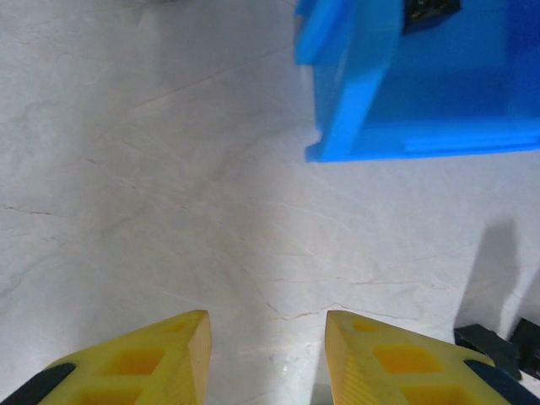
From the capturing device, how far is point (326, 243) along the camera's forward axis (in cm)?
21.2

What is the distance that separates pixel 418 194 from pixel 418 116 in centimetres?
4.9

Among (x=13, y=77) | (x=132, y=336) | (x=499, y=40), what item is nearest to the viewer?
(x=132, y=336)

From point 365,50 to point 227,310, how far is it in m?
0.168

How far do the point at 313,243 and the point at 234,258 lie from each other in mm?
51

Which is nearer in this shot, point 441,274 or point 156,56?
point 156,56

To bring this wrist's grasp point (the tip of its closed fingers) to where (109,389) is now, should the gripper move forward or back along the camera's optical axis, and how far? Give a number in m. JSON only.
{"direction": "back", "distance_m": 0.036}

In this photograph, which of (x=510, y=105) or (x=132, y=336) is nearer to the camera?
(x=132, y=336)

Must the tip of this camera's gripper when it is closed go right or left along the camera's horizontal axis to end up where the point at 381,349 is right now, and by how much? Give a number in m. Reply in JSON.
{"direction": "right", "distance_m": 0.024}

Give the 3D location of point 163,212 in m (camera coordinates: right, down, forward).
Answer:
(-0.062, 0.005, 0.200)

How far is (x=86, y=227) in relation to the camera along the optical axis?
19.7cm

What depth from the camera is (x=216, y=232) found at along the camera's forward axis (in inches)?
8.06

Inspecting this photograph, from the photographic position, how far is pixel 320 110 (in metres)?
0.192

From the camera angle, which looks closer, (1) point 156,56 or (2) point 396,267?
(1) point 156,56

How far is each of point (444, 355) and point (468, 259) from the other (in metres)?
0.189

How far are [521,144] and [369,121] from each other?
0.079m

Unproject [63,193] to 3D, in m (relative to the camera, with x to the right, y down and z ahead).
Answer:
(-0.119, -0.006, 0.194)

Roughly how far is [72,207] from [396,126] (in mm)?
184

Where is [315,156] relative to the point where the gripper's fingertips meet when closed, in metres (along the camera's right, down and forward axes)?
(0.023, -0.058, 0.067)

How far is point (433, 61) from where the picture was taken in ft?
0.672

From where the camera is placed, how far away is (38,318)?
0.199m

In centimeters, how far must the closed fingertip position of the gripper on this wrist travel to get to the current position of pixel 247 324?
12.7

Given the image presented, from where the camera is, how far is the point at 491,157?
0.715ft

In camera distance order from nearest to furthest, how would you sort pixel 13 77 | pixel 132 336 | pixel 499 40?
pixel 132 336
pixel 13 77
pixel 499 40

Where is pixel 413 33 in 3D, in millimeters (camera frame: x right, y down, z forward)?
(91, -105, 202)

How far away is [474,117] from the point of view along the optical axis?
8.27 inches

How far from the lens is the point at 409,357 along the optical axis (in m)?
0.070
